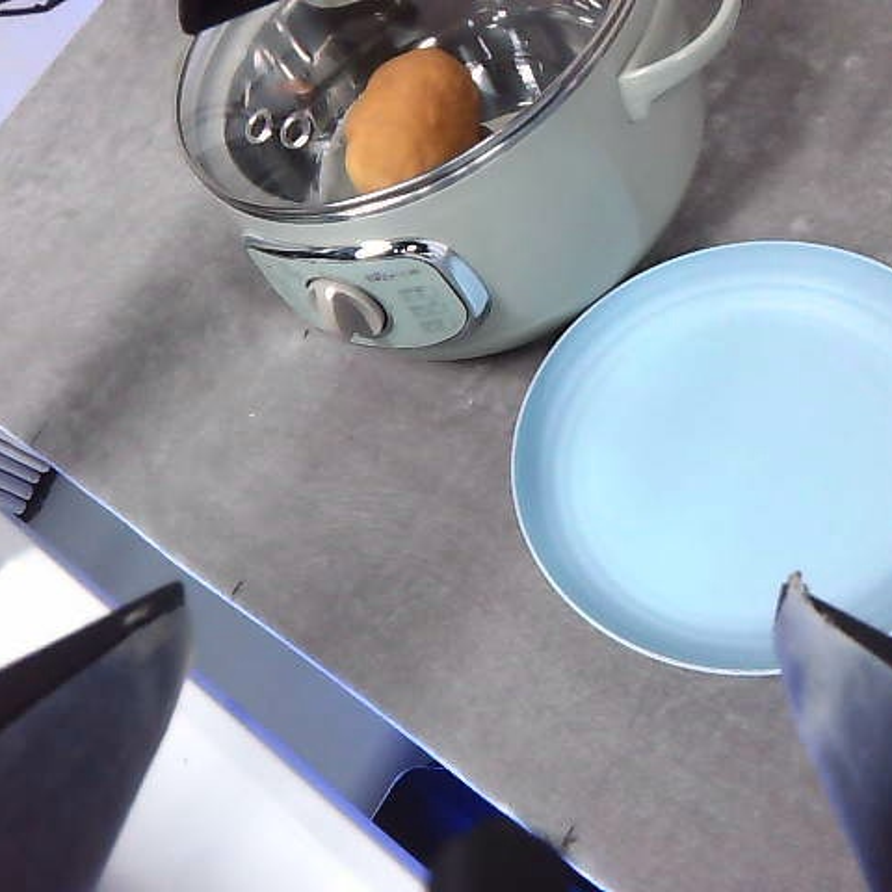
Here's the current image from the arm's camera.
If this image were spun half a turn, would the gripper appear right of the lid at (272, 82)?

no

Suppose the right side of the image were blacked out. Would the lid be hidden?

no

